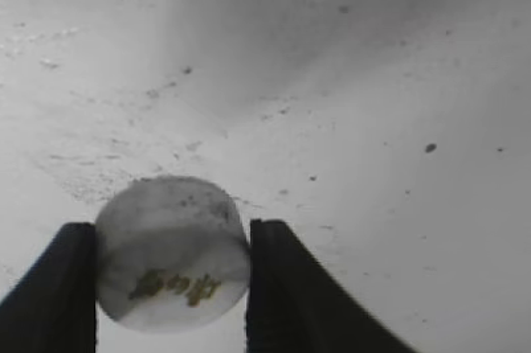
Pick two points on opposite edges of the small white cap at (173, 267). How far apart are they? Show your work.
Real size ≈ 2.8 cm
Opposite edges: (172, 176), (175, 330)
Size in the image = √((175 − 172)² + (330 − 176)²) = 154 px
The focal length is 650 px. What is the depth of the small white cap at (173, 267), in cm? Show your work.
Distance from the camera = focal length × real size / size in the image = 650 × 2.8 / 154 = 11.8 cm
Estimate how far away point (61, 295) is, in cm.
9.0
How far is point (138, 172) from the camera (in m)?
0.175
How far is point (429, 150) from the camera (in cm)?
16.6
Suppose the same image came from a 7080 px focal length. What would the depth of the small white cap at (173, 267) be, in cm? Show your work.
Distance from the camera = focal length × real size / size in the image = 7080 × 2.8 / 154 = 128.7 cm
